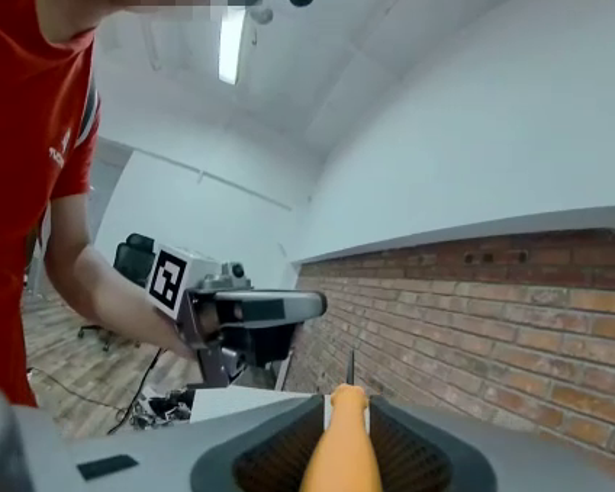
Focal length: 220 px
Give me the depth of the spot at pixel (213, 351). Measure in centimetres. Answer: That's 20.6 centimetres.
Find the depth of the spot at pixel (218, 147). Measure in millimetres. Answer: Roughly 2896 millimetres from the viewpoint.
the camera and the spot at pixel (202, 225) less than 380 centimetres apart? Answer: yes
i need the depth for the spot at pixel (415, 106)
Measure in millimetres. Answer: Depth: 1253 millimetres.
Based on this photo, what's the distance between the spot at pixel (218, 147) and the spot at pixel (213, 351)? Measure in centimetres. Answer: 325.0 centimetres or so.
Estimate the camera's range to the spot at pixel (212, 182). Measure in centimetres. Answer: I'd say 281.8 centimetres.
